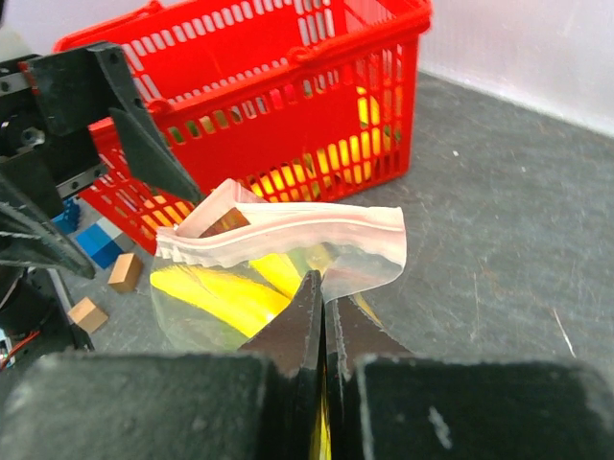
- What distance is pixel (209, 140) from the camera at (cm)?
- Around 45.7 centimeters
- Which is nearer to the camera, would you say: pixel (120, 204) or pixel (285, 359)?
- Pixel (285, 359)
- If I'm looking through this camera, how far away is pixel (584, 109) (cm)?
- Around 58.7 centimeters
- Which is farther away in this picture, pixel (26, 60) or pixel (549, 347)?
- Pixel (549, 347)
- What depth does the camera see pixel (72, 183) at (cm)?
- Around 31.7 centimeters
